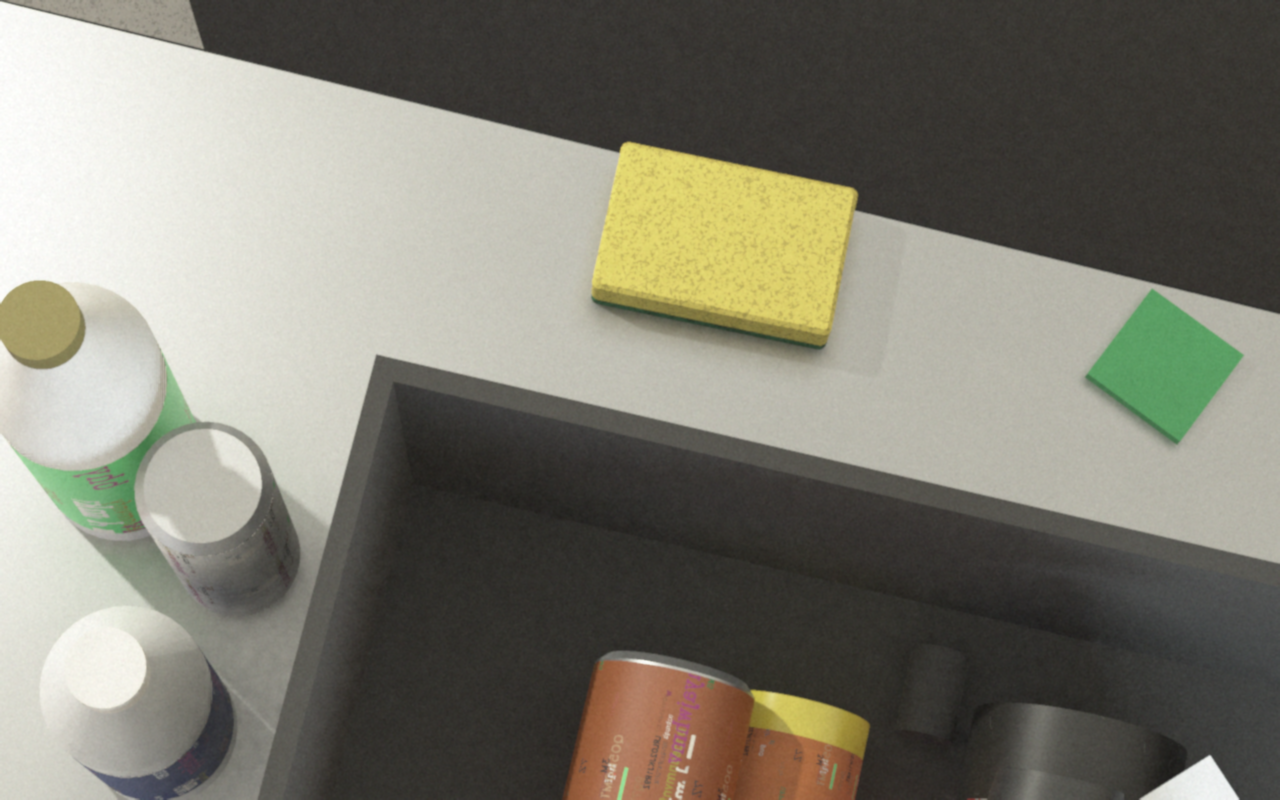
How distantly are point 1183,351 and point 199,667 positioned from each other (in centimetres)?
45.6

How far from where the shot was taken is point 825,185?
1204mm

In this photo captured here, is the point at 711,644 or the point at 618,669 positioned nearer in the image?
the point at 618,669

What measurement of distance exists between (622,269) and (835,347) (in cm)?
10.2

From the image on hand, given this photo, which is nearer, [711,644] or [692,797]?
[692,797]

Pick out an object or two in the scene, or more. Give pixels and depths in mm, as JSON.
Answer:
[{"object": "can", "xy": [218, 517], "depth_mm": 1046}, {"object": "bottle", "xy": [138, 704], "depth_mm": 1024}]

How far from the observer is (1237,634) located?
1.104 m

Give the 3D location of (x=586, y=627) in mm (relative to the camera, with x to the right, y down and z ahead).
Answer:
(-23, 97, 1173)

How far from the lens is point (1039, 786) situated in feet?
3.235

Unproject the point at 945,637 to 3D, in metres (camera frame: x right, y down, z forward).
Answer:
(0.131, 0.102, 1.177)

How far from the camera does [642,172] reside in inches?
47.36

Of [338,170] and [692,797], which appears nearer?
[692,797]

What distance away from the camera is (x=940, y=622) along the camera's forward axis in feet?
3.867

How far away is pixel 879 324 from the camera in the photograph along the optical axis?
3.989ft

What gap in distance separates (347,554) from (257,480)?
63mm

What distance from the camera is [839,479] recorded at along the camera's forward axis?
1.021 m

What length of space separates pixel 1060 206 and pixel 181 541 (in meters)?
1.019

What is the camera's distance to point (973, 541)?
1.057 meters
